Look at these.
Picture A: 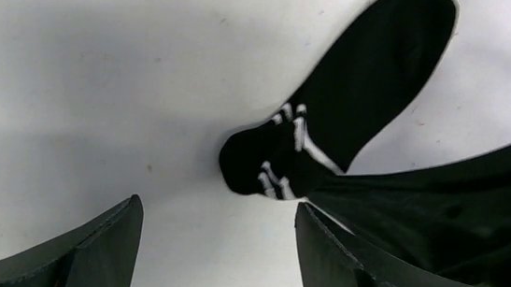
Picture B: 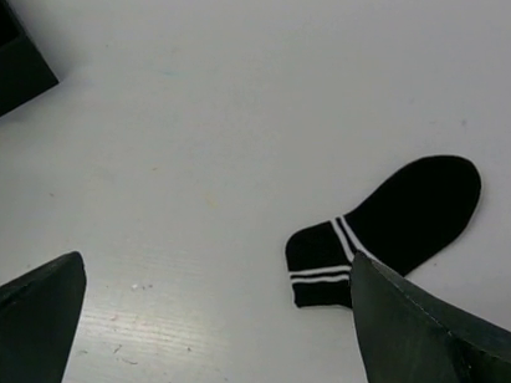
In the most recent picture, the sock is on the right.
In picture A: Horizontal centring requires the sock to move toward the left.
